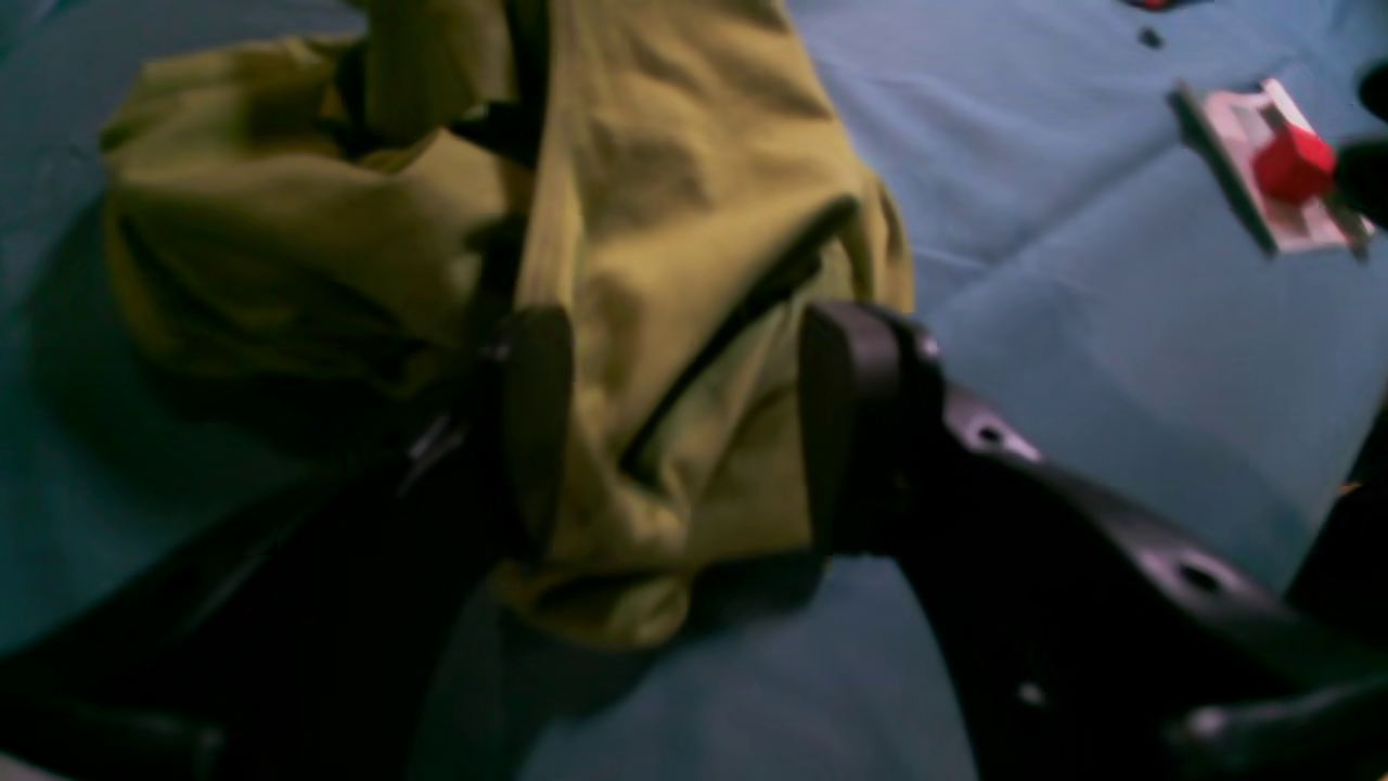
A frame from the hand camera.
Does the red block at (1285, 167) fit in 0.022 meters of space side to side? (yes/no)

no

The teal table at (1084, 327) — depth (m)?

Roughly 0.245 meters from the viewpoint.

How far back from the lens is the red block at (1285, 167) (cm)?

Depth: 30.6 centimeters.

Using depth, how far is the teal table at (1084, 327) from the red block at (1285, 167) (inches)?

I'd say 7.3 inches.

